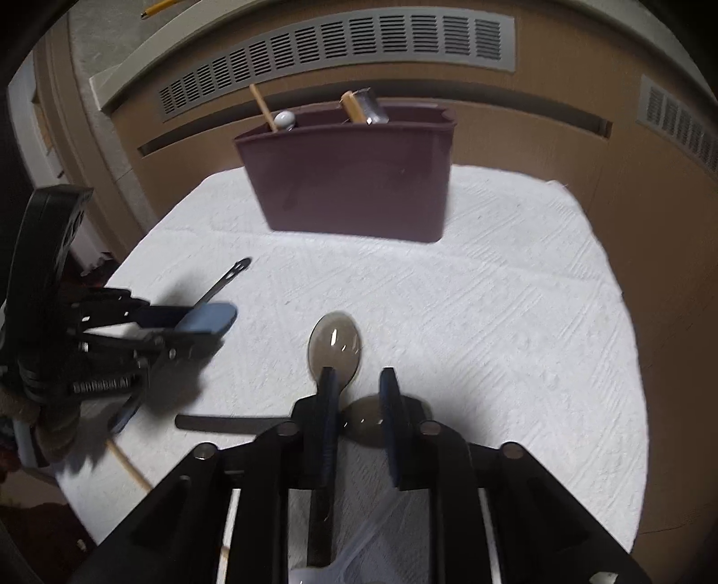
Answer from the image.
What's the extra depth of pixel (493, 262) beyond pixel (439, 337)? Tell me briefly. Pixel (493, 262) sits 35 mm further back.
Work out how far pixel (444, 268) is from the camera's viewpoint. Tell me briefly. Estimated at 207 mm.
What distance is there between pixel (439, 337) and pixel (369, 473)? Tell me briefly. It comes to 93 mm.
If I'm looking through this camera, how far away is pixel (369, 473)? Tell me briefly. 124 mm from the camera.
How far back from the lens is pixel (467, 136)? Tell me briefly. It's roughly 291 mm from the lens.
